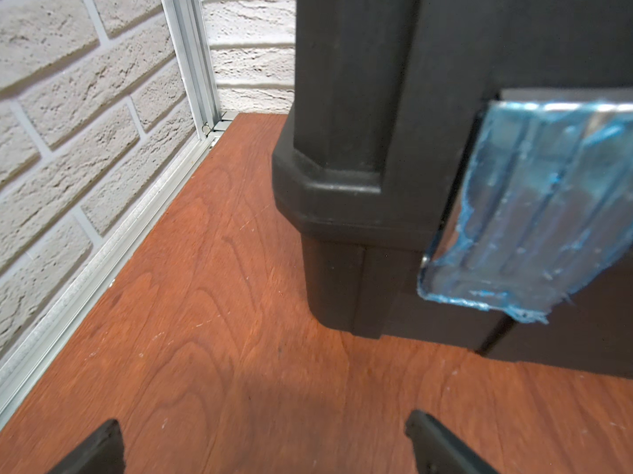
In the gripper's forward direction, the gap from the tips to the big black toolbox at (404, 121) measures 23 mm.
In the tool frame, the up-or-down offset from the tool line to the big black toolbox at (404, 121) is 81 mm up.
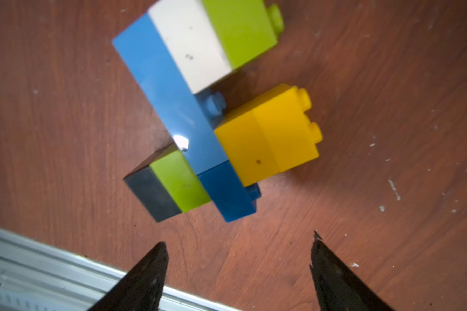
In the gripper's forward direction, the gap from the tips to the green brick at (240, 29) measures 14 mm.
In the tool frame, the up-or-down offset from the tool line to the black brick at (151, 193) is 29 mm up.
